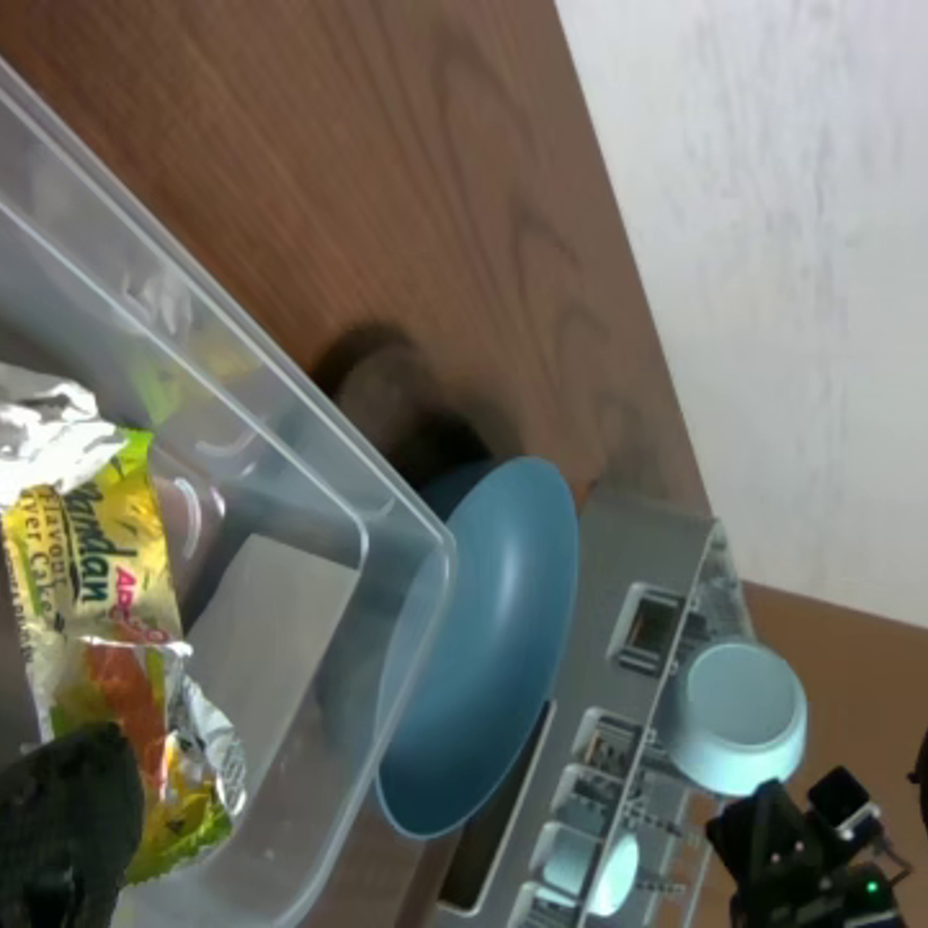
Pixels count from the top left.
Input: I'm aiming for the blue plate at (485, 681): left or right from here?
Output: Left!
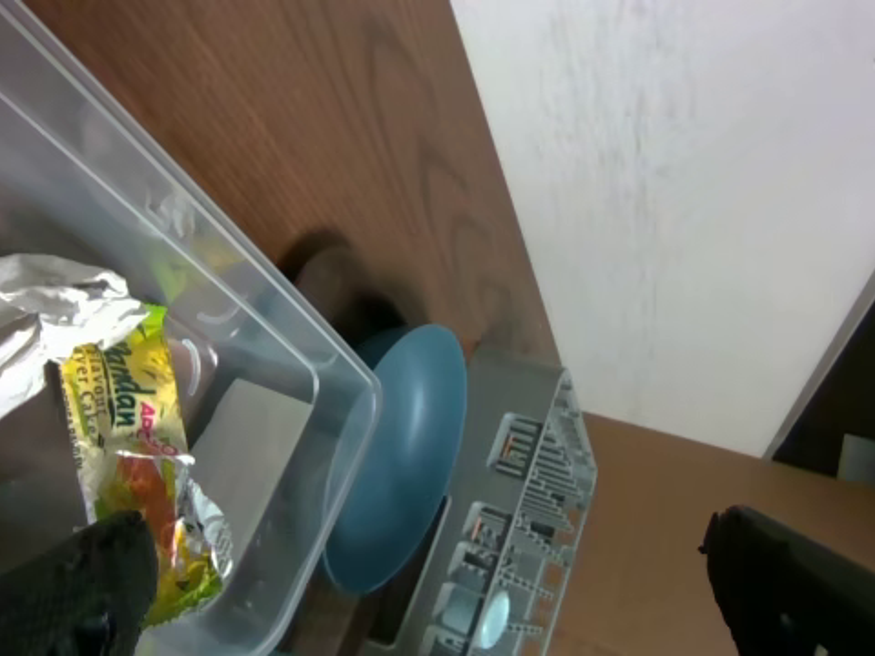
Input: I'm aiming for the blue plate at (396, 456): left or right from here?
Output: Left!
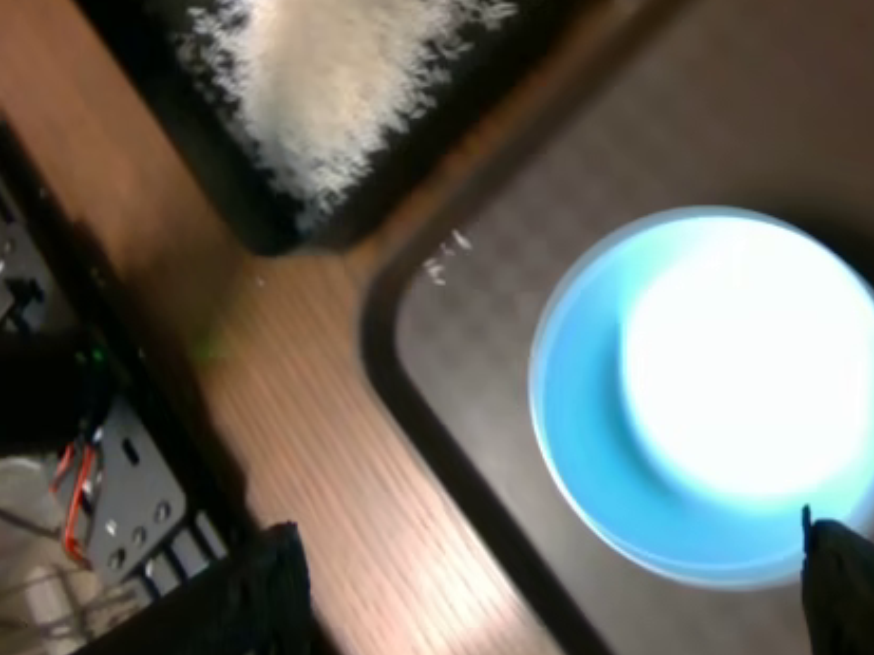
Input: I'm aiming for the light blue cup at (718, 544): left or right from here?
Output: Right!
